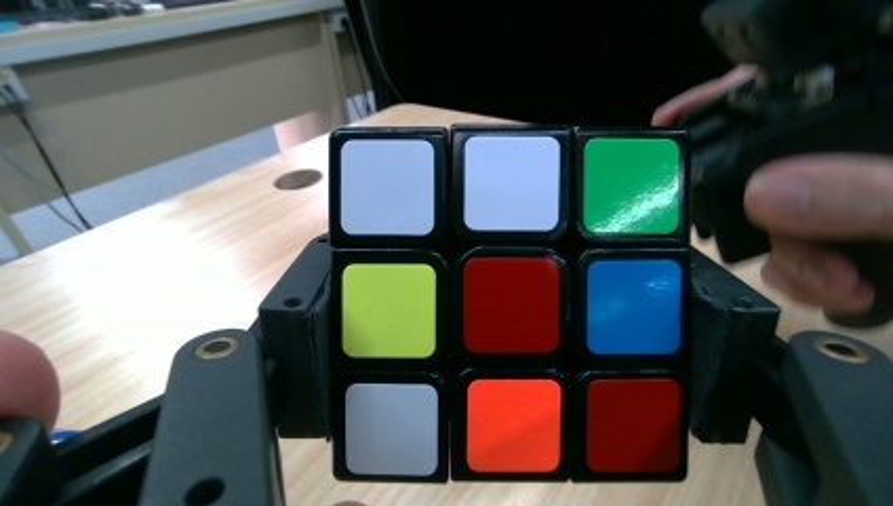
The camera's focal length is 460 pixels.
The breadth of the puzzle cube at pixel [508, 304] is about 6.0 centimetres.
The range from the camera to the puzzle cube at pixel [508, 304] is 7.7 centimetres.
